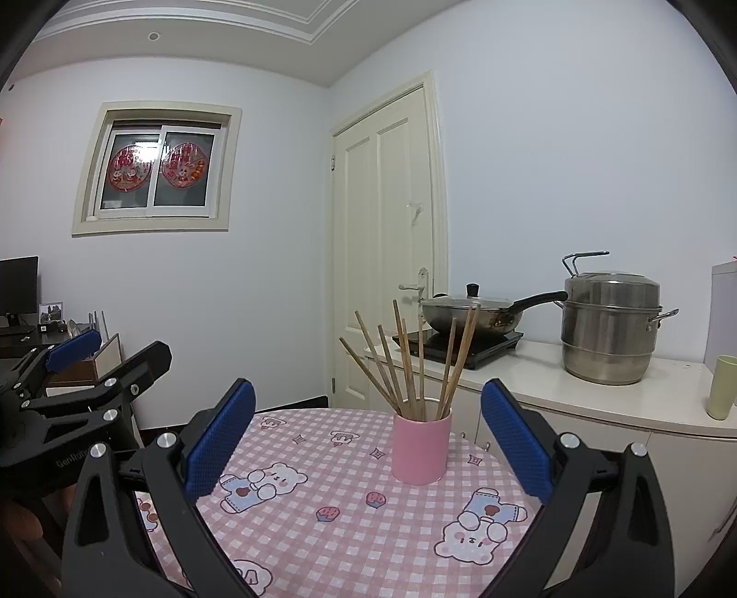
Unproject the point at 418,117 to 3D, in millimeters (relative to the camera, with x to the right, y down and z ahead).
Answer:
(258, -927, 1217)

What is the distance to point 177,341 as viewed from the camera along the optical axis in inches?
53.72

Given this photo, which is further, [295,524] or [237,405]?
[295,524]

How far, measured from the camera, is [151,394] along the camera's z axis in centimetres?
124.6

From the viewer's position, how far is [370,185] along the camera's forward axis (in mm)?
1535

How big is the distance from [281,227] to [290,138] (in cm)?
65.5

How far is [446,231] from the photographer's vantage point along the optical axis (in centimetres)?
115.9

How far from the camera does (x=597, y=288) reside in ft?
1.508

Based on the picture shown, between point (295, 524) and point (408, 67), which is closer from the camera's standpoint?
point (295, 524)

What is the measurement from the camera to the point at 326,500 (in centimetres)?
30.1

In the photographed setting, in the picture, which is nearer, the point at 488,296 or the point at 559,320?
the point at 559,320

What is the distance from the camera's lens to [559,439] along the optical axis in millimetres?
66

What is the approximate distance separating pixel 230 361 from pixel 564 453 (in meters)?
1.780

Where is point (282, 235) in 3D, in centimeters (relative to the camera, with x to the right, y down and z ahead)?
(-53.8, -41.0, 173.6)

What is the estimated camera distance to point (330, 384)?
1.947 meters

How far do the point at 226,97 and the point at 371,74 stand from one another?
97.9 cm

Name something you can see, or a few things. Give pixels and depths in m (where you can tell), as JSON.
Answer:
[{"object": "pink checked cloth", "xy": [332, 529], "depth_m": 0.248}, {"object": "counter", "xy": [599, 396], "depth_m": 0.396}, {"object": "pale green cup", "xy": [721, 387]}, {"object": "steel steamer pot", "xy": [608, 331], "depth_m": 0.433}, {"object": "lidded wok", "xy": [449, 315]}, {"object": "monitor", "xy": [19, 285]}]

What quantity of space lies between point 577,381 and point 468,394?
260 mm
